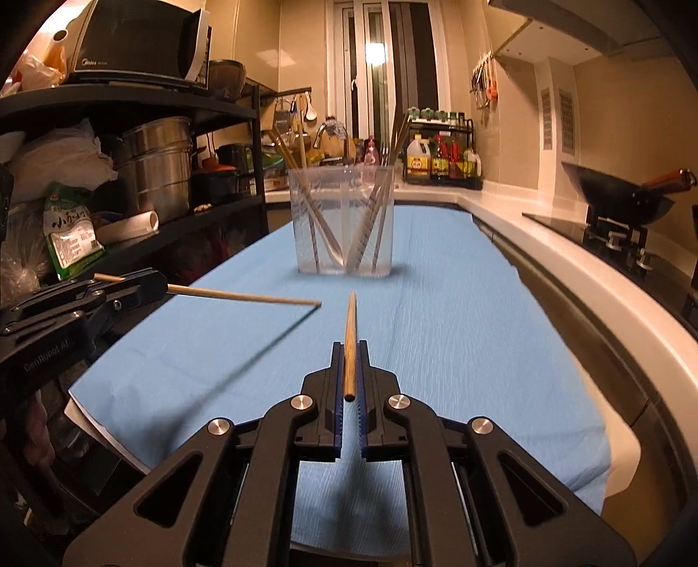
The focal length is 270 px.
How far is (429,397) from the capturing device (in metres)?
0.179

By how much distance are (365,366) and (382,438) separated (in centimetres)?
3.6

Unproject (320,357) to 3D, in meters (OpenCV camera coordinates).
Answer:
(-0.025, 0.062, 0.226)

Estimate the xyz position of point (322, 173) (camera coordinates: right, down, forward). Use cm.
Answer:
(-3.6, -15.0, 33.5)

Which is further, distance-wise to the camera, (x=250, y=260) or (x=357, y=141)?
(x=357, y=141)

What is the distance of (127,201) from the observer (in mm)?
536

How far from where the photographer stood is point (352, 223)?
14.17 inches

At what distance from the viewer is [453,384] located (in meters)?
0.188

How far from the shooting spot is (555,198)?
33.01 inches

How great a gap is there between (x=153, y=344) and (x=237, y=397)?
0.142 meters

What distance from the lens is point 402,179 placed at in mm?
1442

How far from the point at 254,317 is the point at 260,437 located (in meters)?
0.241

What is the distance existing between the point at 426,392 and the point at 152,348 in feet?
0.903

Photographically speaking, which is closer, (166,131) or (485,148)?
(166,131)

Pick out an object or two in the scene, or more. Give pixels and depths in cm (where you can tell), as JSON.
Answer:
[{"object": "clear utensil holder", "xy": [345, 227]}, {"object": "black shelf rack", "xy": [131, 114]}, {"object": "white counter", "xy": [567, 279], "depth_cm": 28.6}]

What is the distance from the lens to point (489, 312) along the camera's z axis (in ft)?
0.908

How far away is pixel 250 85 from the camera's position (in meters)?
1.098

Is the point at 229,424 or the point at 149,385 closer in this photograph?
the point at 229,424
